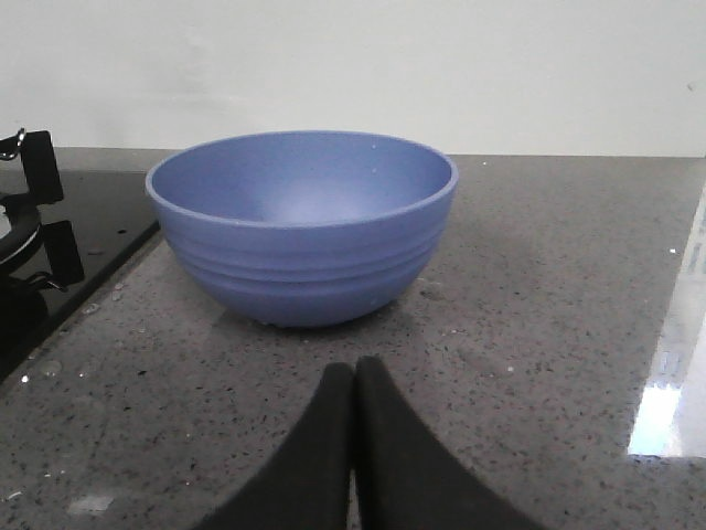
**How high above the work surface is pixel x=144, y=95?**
5.3 centimeters.

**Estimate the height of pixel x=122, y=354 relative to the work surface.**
0.0 centimeters.

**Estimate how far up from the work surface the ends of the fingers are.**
7.2 centimeters.

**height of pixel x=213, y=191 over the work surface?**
4.9 centimeters.

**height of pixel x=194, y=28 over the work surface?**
11.6 centimeters.

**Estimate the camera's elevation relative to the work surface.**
15.2 centimeters.

